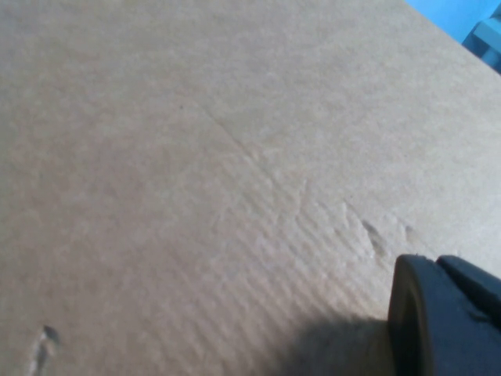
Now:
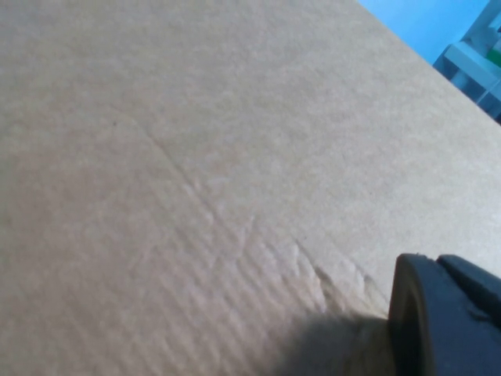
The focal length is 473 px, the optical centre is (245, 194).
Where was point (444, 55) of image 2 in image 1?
[473, 32]
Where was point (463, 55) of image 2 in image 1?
[491, 34]
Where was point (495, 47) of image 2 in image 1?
out of view
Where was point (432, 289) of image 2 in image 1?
on the gripper
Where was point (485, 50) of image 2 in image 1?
out of view
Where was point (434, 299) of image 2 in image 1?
on the gripper
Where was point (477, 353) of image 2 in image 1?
on the gripper
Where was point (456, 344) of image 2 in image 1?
on the gripper
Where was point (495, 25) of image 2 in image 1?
out of view
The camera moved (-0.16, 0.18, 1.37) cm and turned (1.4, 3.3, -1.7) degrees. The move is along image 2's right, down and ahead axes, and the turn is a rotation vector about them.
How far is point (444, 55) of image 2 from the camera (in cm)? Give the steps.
Same point in image 1: (473, 32)
Lens distortion: small
With the camera's turn undone = (473, 32) rotated by (-1.4, -3.3, 1.7) degrees = (443, 55)
Parallax in x = 443 - 444 = -1 px, too small to triangulate
Depth by eye ~ 121.5 cm
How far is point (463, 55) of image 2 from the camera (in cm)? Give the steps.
Same point in image 1: (491, 34)
Lens distortion: small
With the camera's turn undone = (491, 34) rotated by (-1.4, -3.3, 1.7) degrees = (460, 58)
Parallax in x = 460 - 463 = -3 px, too small to triangulate
Depth by eye ~ 119.5 cm
